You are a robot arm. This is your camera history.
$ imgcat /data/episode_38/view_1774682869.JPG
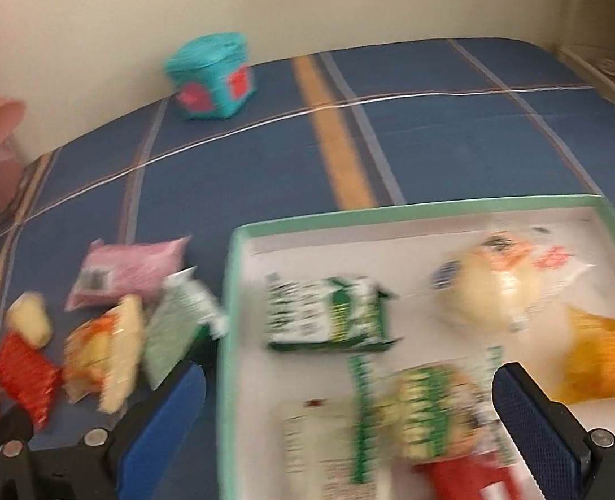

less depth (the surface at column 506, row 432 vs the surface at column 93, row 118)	the surface at column 506, row 432
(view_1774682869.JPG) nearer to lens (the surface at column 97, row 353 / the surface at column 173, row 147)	the surface at column 97, row 353
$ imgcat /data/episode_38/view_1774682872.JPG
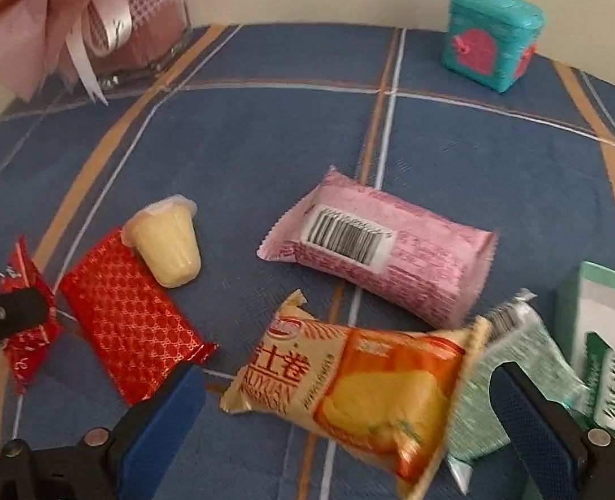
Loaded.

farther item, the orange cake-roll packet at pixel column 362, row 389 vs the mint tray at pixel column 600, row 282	the mint tray
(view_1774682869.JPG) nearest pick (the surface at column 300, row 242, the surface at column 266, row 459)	the surface at column 266, row 459
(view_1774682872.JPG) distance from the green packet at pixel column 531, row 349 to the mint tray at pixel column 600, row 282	3.1 inches
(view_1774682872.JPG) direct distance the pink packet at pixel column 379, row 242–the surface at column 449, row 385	2.9 inches
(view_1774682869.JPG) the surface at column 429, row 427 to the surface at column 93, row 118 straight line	22.2 inches
